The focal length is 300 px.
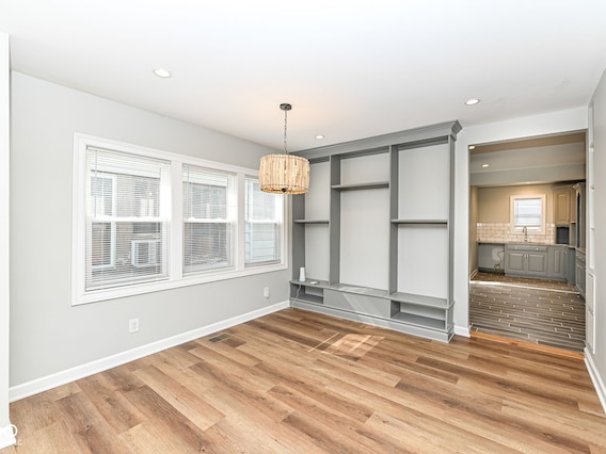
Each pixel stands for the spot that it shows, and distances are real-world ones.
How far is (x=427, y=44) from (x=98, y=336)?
12.1ft

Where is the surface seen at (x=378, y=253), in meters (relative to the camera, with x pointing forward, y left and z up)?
(4.41, -1.13, -0.39)

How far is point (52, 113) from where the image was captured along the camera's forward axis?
105 inches

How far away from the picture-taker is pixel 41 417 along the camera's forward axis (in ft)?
7.35

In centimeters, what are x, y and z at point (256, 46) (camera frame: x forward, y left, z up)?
(206, 31, 123)

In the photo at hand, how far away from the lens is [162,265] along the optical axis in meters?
3.42

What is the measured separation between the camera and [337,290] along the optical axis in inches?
174

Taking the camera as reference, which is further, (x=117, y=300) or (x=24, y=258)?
(x=117, y=300)

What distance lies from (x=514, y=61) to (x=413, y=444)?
108 inches

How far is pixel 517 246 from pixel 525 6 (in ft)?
24.9

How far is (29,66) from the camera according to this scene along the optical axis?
2404 millimetres

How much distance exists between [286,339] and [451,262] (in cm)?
223

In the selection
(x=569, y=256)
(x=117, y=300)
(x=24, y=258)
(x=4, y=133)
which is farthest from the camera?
(x=569, y=256)

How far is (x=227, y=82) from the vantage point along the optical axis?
2.60 metres

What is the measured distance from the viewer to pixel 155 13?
1768 mm

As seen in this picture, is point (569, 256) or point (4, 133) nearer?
point (4, 133)

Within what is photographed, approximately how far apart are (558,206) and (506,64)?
7102mm

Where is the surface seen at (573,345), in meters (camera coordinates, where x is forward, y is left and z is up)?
(3.28, -3.07, -1.35)

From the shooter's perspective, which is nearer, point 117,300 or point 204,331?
point 117,300

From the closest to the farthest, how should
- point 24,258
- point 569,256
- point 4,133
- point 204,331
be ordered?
point 4,133
point 24,258
point 204,331
point 569,256

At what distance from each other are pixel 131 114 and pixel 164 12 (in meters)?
1.68

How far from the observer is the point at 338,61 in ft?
7.24

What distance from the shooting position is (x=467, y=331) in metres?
3.63
